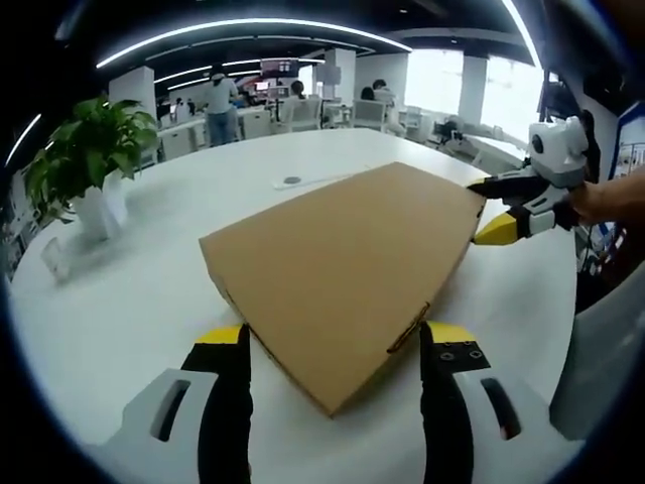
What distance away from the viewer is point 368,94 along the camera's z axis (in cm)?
275.5

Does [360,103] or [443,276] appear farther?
[360,103]

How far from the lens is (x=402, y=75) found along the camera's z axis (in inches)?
168.40

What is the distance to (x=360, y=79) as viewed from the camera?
5326mm

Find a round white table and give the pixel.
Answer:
(122,303)

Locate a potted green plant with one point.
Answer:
(86, 161)

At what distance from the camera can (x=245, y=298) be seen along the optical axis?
0.109m

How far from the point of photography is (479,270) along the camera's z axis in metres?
0.251

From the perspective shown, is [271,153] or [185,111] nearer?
[271,153]

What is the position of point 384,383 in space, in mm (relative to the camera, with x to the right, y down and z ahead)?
(45, 128, 146)

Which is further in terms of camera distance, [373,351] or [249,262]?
[249,262]

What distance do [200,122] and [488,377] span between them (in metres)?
3.354

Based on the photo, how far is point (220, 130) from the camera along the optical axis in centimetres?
216.0

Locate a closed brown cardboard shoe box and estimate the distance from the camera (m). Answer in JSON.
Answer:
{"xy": [348, 267], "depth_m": 0.131}

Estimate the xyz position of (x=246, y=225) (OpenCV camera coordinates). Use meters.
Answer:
(-0.068, -0.007, 0.162)

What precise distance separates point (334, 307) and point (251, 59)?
687.5 cm

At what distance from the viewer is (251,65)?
4.454 metres

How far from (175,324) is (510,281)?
441 mm

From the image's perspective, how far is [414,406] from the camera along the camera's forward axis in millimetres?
125

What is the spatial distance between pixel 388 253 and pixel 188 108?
5583 millimetres
